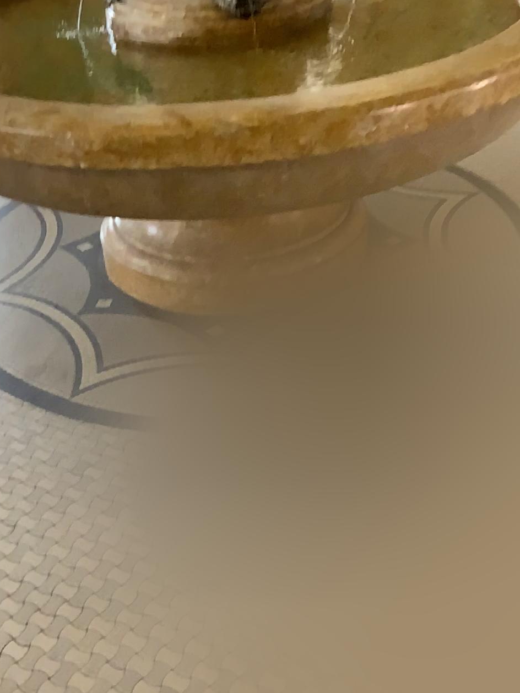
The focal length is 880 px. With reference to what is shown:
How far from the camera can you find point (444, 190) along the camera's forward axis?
321cm

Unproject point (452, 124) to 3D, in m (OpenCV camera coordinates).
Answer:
(0.42, -0.49, 1.96)

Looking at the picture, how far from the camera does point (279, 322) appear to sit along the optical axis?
8.58 feet

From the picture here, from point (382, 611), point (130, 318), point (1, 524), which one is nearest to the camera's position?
point (382, 611)

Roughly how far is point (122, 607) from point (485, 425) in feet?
3.22

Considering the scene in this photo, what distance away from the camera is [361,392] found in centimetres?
230

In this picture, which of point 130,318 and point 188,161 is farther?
point 130,318

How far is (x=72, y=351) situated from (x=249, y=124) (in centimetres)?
103

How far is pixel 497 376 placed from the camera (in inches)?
91.6

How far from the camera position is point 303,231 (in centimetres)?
266

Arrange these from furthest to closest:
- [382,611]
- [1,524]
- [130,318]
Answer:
[130,318] → [1,524] → [382,611]

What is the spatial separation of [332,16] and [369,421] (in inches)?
47.1

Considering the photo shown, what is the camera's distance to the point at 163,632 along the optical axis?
5.61ft

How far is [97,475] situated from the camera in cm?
210

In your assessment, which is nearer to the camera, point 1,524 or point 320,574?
point 320,574

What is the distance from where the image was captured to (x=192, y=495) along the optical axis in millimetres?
2025

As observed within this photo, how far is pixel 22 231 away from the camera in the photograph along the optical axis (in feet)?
10.3

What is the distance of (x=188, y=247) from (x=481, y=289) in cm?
89

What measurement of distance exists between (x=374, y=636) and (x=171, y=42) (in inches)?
61.9

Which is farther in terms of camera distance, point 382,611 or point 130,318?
point 130,318

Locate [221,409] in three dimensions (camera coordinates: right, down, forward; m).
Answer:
(-0.10, 0.16, 2.28)

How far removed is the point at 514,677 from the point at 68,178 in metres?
1.35

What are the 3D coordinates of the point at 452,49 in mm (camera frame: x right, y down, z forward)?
(543, -838, 2504)
